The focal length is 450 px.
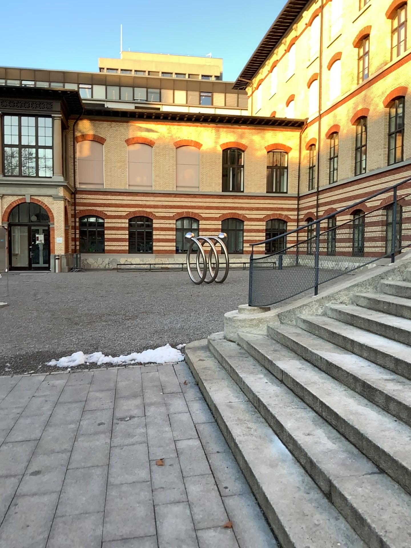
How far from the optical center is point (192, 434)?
3.80 m

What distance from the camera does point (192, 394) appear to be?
15.4 ft

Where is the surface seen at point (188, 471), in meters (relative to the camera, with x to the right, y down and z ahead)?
(-0.12, 1.44, 3.22)

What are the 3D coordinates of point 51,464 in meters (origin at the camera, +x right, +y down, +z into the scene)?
(-1.13, 1.45, 3.36)

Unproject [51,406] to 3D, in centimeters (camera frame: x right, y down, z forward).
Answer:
(-146, 132, 433)

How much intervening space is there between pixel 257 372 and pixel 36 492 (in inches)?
91.2

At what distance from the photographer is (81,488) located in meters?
3.05

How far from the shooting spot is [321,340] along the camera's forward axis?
4789 millimetres

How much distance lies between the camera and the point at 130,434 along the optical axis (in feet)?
12.7

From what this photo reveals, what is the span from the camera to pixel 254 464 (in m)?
3.04

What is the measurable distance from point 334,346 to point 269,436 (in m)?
1.40

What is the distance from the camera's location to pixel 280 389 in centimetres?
400

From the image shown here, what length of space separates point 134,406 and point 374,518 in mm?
2642

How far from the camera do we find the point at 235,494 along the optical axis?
2908mm

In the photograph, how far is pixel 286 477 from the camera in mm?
2826

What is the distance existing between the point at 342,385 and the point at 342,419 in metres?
0.56
